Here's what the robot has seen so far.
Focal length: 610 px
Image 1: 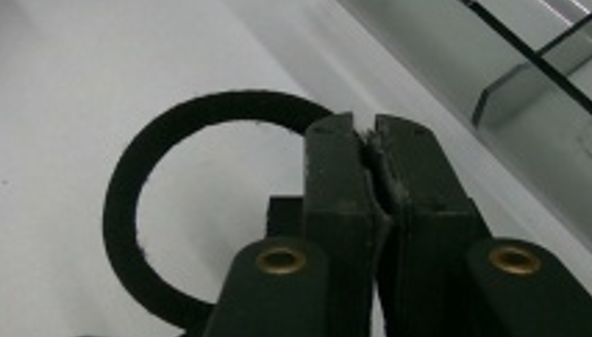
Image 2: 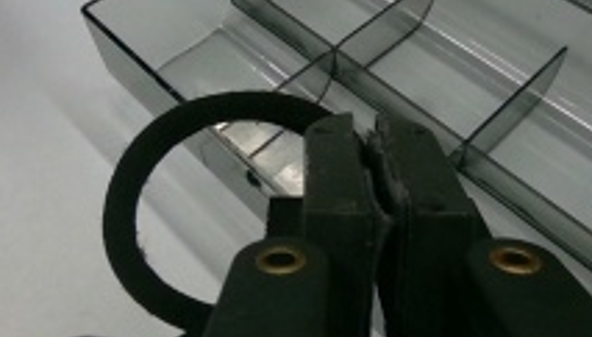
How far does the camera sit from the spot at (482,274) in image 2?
6.8 centimetres
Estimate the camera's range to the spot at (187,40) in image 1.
16.7 centimetres
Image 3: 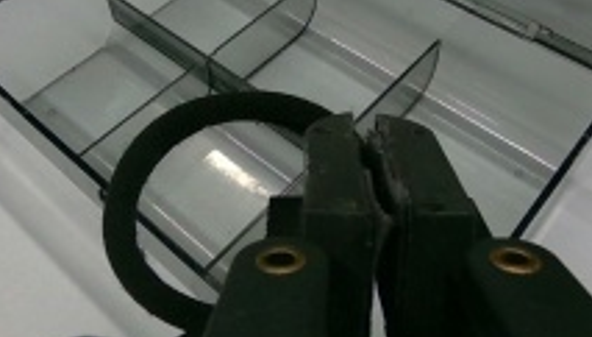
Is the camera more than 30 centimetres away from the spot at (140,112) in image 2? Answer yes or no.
no
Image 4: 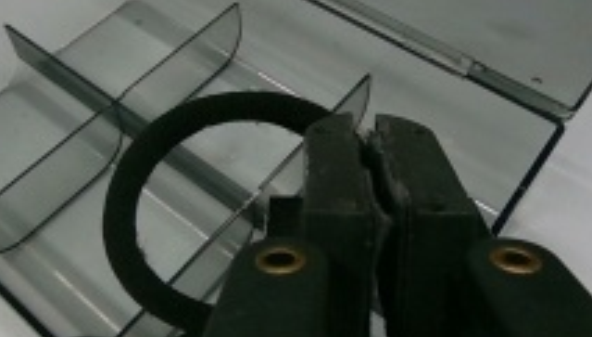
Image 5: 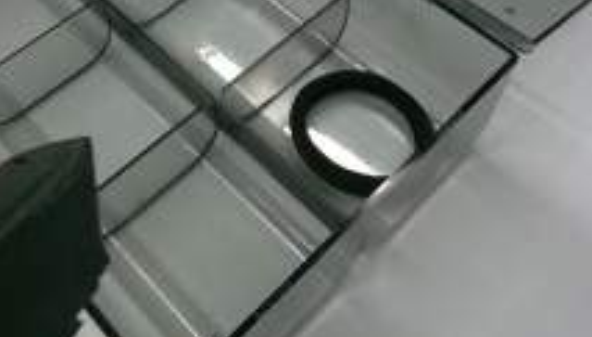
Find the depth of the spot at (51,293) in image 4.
18.6 centimetres
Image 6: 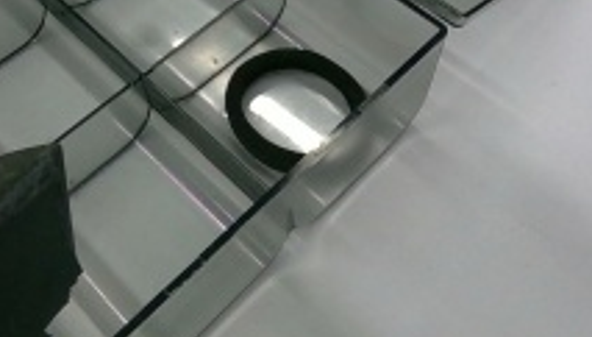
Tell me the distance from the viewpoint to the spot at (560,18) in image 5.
22.0 centimetres
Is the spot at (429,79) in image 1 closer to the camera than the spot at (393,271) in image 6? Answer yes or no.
yes
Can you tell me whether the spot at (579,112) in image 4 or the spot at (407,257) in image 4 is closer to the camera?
the spot at (407,257) in image 4
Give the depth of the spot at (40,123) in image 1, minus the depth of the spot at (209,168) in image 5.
-4.0 centimetres
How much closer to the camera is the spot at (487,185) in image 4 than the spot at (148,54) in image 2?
3.9 centimetres
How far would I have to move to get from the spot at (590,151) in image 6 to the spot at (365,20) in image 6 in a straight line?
8.4 centimetres
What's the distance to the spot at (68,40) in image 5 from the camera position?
20.3 centimetres
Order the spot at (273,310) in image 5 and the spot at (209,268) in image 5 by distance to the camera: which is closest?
the spot at (273,310) in image 5
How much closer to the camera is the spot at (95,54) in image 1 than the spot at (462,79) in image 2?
6.9 centimetres
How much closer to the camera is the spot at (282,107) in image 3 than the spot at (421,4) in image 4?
15.0 centimetres
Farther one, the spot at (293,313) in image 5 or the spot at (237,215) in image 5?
the spot at (237,215) in image 5
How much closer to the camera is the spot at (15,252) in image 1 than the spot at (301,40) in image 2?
8.4 centimetres
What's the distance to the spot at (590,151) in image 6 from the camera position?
19.0 centimetres
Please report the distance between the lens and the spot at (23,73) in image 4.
23.3 centimetres
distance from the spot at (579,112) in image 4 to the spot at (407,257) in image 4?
17.3 centimetres
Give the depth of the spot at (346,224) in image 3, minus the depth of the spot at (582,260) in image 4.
-11.1 centimetres
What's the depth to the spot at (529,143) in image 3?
21.3 centimetres
